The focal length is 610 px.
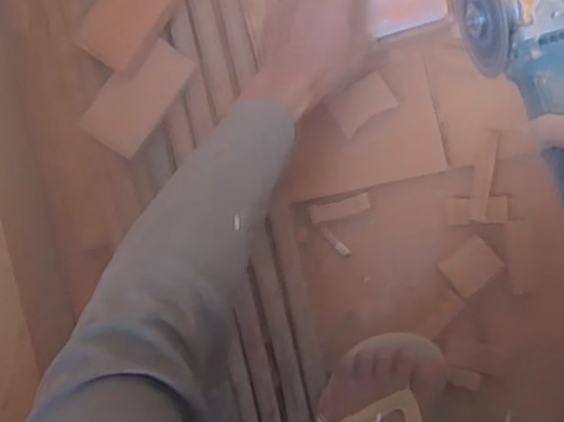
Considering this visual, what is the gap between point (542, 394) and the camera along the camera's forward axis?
0.626m

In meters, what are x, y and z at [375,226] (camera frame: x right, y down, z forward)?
(0.099, 0.015, 0.638)

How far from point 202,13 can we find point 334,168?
204 millimetres

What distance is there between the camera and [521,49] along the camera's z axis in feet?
1.592

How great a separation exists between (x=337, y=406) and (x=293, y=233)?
0.570 ft

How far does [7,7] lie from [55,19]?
0.050 meters

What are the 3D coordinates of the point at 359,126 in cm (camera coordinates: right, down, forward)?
(7.9, -8.6, 61.7)

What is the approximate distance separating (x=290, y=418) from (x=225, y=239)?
0.301 meters

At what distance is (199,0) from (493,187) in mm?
354

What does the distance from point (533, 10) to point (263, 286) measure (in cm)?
35.3

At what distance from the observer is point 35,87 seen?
62.0 cm

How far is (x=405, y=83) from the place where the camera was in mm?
613

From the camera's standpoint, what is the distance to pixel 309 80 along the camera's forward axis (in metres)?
0.483

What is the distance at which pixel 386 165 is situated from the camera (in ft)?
2.054

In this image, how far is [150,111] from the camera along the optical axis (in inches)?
23.30

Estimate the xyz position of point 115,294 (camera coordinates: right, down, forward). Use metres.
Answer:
(-0.096, 0.048, 0.357)

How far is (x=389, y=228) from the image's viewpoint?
0.639 m

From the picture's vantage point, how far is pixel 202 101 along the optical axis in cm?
60.6
